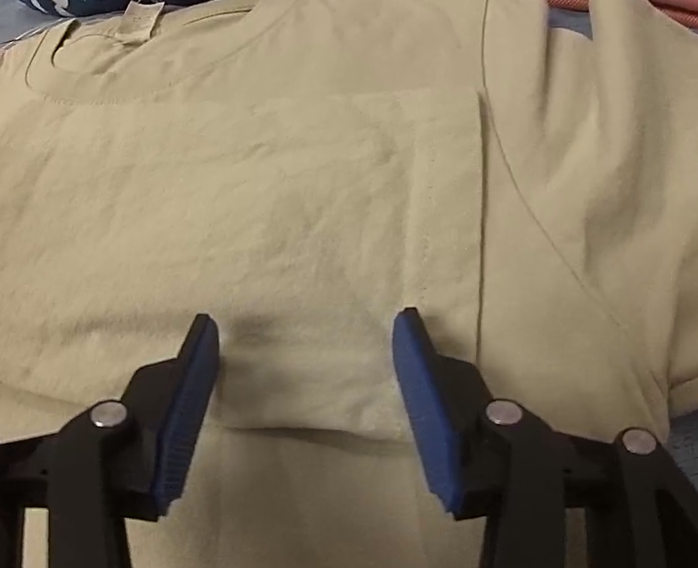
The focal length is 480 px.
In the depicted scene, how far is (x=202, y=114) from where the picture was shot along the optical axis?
17.4cm

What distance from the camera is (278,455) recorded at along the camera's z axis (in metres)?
0.106

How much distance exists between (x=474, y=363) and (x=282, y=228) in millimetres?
67

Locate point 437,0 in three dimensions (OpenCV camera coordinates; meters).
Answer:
(0.045, -0.132, 0.194)

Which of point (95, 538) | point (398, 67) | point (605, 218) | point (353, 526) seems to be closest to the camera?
point (95, 538)

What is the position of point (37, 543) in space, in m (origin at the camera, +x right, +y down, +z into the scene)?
(-0.079, 0.075, 0.094)

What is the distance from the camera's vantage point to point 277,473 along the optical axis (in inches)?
4.08

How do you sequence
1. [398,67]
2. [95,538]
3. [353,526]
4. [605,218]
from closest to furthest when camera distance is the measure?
[95,538] < [353,526] < [605,218] < [398,67]

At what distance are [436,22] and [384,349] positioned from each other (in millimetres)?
149

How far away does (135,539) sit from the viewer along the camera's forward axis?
0.313 feet

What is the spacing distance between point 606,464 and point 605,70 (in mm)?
130

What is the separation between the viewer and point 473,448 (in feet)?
0.260

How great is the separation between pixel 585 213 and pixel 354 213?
66 mm

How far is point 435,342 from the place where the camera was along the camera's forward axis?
0.112 metres

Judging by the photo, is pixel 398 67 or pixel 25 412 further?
pixel 398 67

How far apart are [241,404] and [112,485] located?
0.160ft

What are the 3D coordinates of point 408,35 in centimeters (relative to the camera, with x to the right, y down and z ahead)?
(2.7, -10.5, 18.2)

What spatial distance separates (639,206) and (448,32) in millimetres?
112

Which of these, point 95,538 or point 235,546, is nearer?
point 95,538

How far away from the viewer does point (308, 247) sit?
0.132m

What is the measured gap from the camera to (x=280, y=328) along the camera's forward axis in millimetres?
121

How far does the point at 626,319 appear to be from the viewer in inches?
3.97

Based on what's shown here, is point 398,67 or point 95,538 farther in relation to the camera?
point 398,67
